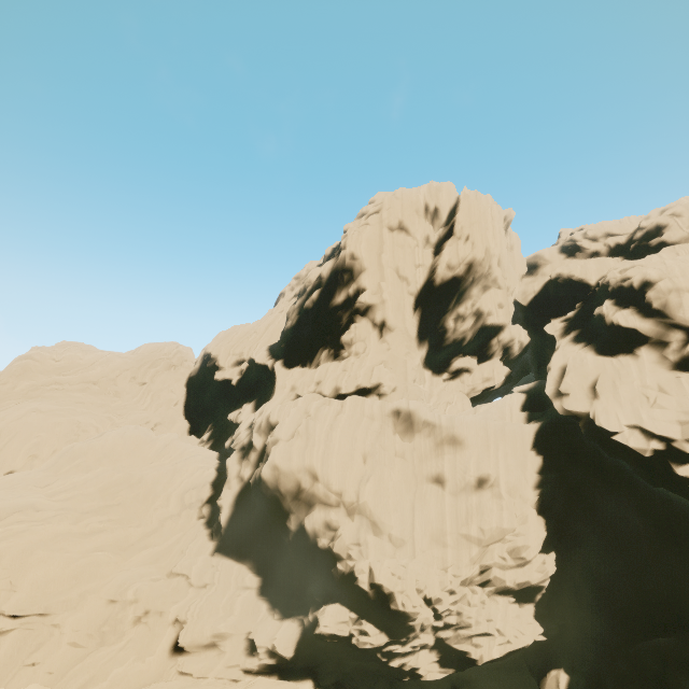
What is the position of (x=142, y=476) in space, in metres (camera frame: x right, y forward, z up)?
(-17.72, 30.23, -11.57)

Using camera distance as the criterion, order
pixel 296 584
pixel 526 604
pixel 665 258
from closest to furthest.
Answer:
1. pixel 526 604
2. pixel 296 584
3. pixel 665 258

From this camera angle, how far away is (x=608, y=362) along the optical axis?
2445cm

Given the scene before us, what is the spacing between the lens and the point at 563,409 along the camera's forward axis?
76.2 ft

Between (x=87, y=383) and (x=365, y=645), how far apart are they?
4244 centimetres

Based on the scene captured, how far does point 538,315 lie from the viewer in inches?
1597

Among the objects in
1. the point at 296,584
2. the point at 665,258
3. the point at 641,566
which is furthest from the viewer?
the point at 665,258

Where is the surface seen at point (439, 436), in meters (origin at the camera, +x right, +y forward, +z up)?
(6.38, 23.08, -6.17)

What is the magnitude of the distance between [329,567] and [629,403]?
20.8m

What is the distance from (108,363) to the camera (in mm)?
46031

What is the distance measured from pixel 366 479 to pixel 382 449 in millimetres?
2213

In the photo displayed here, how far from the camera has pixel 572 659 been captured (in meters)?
17.7

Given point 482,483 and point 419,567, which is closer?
point 419,567

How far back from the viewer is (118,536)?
25.8m

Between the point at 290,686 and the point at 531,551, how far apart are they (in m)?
14.7

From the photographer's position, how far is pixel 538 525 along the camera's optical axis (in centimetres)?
2038

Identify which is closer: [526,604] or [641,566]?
[641,566]

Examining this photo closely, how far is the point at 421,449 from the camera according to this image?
76.0 feet

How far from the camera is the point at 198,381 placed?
4816 centimetres

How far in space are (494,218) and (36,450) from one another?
158 feet

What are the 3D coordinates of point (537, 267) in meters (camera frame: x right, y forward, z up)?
(25.66, 45.75, 10.22)

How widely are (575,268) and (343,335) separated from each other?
91.4 ft

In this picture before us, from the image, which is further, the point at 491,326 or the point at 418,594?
the point at 491,326
